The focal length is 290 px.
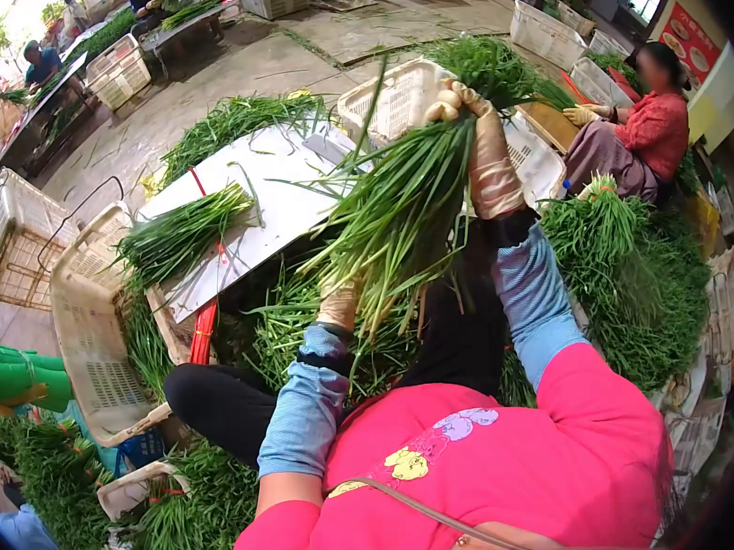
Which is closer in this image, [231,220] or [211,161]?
[231,220]

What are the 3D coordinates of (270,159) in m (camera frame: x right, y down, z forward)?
(-0.274, -0.330, 0.742)

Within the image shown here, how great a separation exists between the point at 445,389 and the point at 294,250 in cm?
47.0

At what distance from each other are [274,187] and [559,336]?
708 mm

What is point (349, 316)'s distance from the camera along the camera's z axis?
0.447 m

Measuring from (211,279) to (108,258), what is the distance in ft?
2.218

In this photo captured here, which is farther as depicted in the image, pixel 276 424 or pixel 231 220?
pixel 231 220

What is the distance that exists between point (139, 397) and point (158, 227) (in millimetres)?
680

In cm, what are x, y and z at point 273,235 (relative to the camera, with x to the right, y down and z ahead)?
(-22.8, -9.5, 67.4)

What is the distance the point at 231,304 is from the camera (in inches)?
27.20

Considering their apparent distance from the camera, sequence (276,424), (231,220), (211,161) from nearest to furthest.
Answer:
(276,424), (231,220), (211,161)

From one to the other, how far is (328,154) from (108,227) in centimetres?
82.0

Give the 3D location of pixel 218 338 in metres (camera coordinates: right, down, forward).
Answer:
(-0.498, 0.224, 0.868)

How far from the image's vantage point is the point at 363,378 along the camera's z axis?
2.024 feet

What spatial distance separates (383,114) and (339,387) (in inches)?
37.64

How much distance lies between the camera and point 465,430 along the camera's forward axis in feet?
0.813

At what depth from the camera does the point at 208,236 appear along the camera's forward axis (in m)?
0.626

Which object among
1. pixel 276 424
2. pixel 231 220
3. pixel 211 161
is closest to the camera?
pixel 276 424

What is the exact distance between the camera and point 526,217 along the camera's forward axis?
30.7cm

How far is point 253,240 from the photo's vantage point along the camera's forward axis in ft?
2.192

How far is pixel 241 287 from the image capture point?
26.50 inches

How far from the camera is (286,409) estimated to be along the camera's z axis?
0.362 metres
